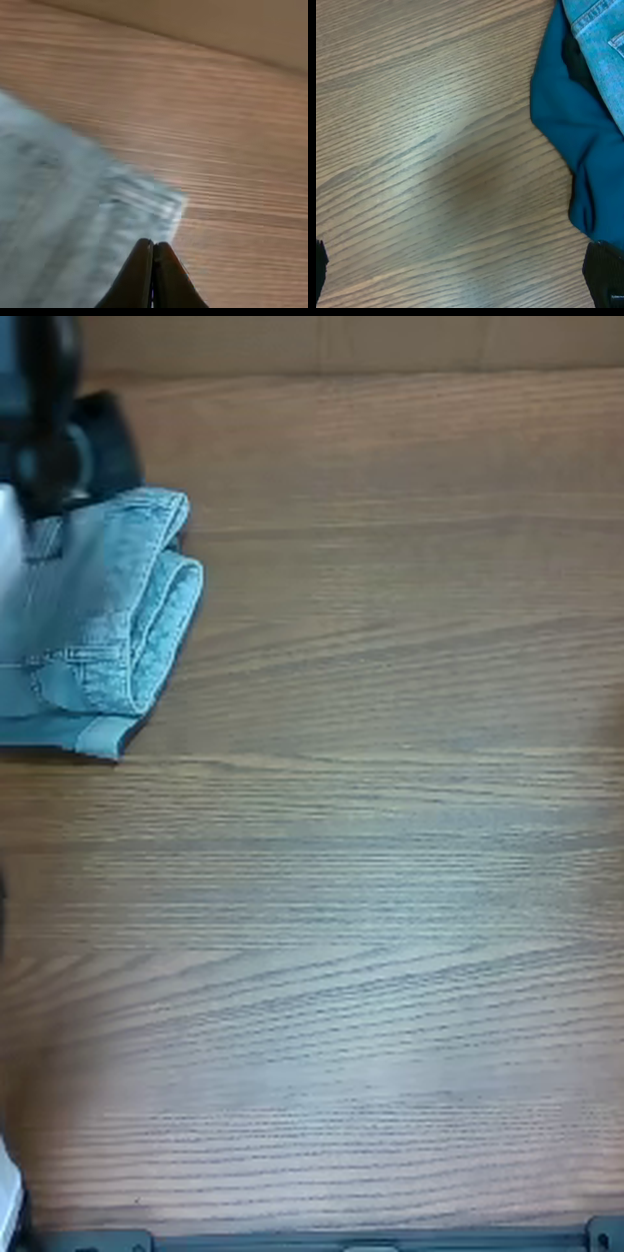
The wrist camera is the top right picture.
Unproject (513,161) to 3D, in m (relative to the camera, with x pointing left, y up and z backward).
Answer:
(-0.045, -0.008, -0.299)

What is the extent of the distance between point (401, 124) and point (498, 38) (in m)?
0.136

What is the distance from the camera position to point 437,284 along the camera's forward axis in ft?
0.985

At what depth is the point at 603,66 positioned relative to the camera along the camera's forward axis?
0.266 meters

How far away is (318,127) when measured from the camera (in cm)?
28.5

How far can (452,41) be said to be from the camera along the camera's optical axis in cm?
28.9

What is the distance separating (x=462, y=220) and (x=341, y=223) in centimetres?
13.1

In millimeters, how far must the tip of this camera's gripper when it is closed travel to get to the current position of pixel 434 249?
217

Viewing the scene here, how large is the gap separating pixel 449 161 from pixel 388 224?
9.5 centimetres

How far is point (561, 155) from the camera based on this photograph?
0.984 feet

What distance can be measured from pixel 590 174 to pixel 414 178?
17.7 centimetres

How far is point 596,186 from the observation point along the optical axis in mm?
275

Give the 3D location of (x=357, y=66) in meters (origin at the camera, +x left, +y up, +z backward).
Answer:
(0.119, 0.092, -0.285)

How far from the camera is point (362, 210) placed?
0.958 ft

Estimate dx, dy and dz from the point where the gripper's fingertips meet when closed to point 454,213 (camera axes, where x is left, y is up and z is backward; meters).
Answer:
(0.012, -0.029, -0.203)

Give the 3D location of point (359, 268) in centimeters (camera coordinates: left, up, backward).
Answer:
(12.1, -12.4, -29.5)

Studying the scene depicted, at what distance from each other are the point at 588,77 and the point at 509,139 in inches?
3.86

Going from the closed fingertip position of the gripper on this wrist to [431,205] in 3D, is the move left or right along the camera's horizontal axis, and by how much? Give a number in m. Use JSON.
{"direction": "left", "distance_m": 0.036}

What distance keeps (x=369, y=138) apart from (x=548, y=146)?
0.624ft

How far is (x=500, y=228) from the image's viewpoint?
30.1 cm

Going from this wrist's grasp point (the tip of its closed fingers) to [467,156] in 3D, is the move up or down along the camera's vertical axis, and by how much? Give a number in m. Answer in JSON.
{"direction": "up", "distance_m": 0.031}

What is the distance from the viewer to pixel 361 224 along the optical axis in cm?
29.3
